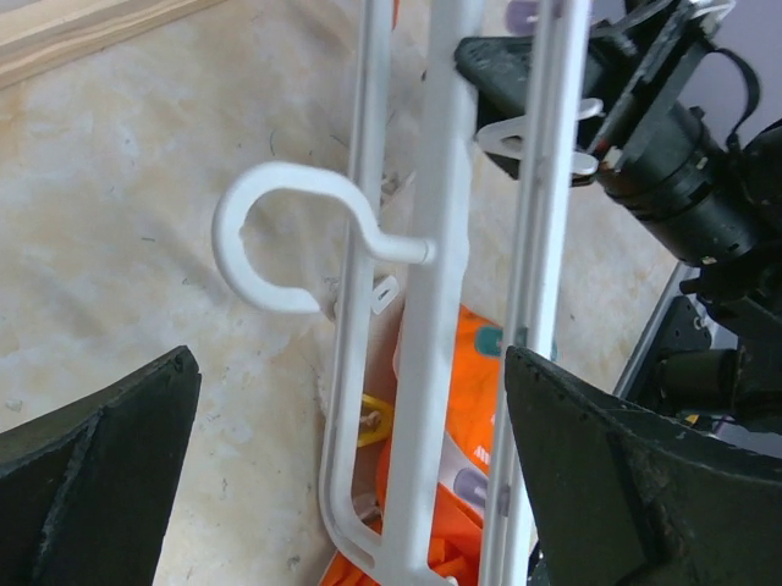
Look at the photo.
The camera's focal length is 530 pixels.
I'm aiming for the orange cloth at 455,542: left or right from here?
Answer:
Right.
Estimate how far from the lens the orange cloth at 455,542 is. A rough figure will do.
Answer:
13 inches.
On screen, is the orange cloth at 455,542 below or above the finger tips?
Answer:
Below.
